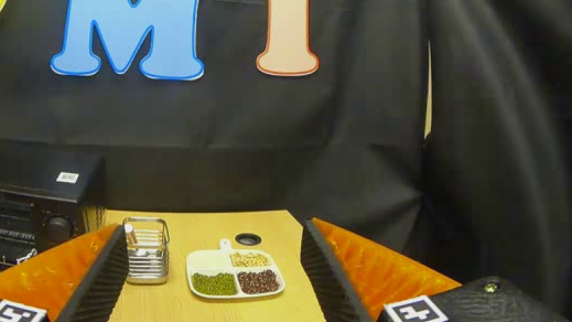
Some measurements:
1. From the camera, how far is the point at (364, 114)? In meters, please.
Close to 0.876 m.
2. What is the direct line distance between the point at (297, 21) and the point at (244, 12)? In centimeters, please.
They're about 13.0 cm apart.
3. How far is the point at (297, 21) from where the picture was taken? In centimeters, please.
About 76.7 cm from the camera.
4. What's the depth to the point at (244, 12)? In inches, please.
About 28.3 in from the camera.
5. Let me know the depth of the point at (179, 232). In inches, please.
The depth is 28.0 in.
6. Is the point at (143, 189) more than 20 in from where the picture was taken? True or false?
true
